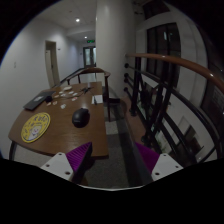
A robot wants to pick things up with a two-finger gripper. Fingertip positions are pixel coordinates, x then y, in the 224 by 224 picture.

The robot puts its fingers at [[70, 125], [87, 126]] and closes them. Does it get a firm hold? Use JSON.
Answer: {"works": false, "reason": "slips"}

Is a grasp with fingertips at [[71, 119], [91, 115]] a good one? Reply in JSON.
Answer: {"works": true}

